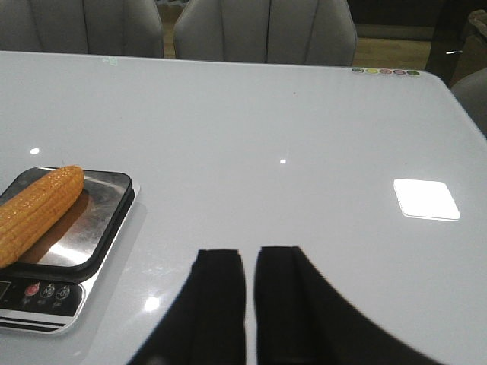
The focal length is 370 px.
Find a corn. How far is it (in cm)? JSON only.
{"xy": [27, 216], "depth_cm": 35.0}
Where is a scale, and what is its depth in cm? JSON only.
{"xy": [46, 288], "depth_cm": 34.3}
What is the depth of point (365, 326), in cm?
7.0
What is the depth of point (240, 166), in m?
0.526
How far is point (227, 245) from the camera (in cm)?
41.3
